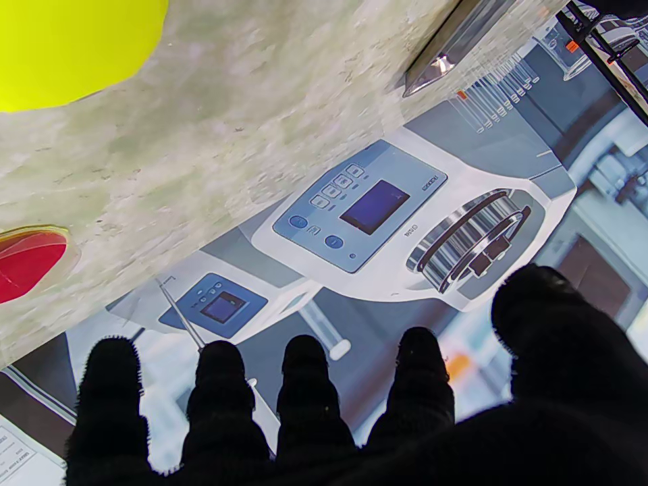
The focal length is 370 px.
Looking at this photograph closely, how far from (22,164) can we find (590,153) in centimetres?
118.2

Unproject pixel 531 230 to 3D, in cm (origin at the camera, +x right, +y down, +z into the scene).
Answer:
(44.4, -2.7, 81.2)

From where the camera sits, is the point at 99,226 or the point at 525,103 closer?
the point at 99,226

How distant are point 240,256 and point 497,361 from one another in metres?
0.483

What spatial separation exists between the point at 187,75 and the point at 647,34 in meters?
2.062

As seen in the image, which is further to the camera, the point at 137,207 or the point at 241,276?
the point at 241,276

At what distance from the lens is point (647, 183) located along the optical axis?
1.010 meters

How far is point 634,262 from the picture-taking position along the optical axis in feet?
2.921

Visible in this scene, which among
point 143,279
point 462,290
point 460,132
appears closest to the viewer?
point 143,279

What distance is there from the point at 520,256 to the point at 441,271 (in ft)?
0.665

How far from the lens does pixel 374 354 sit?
0.596 meters

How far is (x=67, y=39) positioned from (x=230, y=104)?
0.131m

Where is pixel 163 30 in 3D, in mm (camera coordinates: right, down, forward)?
(-72, -95, 160)

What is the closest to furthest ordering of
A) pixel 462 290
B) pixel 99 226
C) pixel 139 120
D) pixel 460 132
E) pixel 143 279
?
pixel 139 120 < pixel 99 226 < pixel 143 279 < pixel 462 290 < pixel 460 132

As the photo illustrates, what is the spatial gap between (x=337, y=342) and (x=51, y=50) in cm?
52.8

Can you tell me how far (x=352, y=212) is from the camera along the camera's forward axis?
680 millimetres

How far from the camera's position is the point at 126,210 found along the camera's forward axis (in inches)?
11.06

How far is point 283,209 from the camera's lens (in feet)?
2.114

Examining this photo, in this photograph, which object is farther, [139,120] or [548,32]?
[548,32]

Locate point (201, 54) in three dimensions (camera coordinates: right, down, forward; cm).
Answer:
(-6.4, -9.8, 18.9)

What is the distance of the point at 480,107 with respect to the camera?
0.914 m

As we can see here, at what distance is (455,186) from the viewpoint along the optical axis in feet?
2.571

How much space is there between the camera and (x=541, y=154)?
921 millimetres
